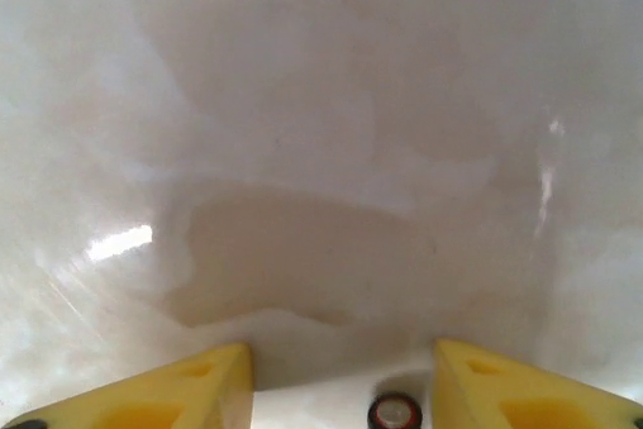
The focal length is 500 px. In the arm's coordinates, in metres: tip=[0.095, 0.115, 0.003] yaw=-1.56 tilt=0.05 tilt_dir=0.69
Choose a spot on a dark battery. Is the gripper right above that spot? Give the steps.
Dark battery: at (395, 414)
Spot straight below the gripper: (339, 368)
Offset right in the image: about 0.010 m
Offset up in the image: about -0.007 m
Image right, in the arm's axes = (cos(yaw), sin(yaw)) = (cos(-1.56), sin(-1.56)) = (0.011, -1.000)
Image up, in the arm's axes = (-sin(yaw), cos(yaw)) = (1.000, 0.011)
Move = offset right * image right + offset up * image up = 0.010 * (0.011, -1.000) + (-0.007) * (1.000, 0.011) = (-0.007, -0.010) m
Goal = tip + move = (0.095, 0.115) + (-0.007, -0.010) = (0.088, 0.105) m
Distance to move = sqrt((-0.007)^2 + (-0.010)^2) = 0.012 m
Lined up (within 0.02 m)? 0.012 < 0.02, so yes
